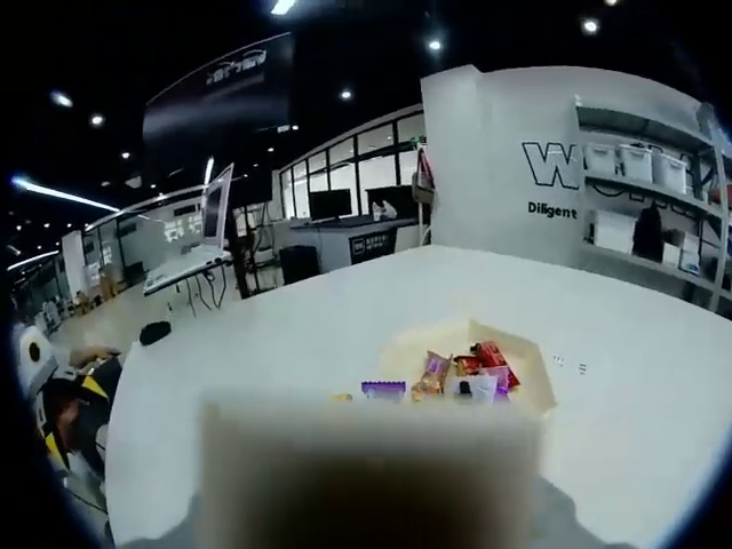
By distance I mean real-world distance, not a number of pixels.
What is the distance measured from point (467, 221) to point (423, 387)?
2386 millimetres

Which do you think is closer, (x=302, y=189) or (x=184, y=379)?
(x=184, y=379)

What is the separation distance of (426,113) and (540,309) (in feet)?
8.727

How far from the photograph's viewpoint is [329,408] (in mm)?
226

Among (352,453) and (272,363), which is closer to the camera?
(352,453)

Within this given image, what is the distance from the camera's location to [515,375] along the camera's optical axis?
0.233 meters

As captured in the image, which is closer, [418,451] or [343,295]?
[418,451]

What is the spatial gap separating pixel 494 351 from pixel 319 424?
221 mm

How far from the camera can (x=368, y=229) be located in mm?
2187

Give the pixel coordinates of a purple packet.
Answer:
[384,390]

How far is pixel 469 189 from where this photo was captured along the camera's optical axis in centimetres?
216.7

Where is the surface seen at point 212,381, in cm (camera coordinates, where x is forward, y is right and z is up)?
(27.2, -24.6, -13.6)

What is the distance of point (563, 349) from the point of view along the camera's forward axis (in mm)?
285

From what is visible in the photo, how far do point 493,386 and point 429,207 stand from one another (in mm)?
2574

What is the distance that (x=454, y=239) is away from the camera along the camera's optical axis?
246.9cm

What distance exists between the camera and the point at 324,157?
4.548 m

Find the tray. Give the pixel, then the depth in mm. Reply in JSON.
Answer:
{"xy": [532, 383], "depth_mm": 220}

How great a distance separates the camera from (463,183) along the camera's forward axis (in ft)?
7.159

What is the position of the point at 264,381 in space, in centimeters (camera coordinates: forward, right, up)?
(28.3, -15.6, -12.5)
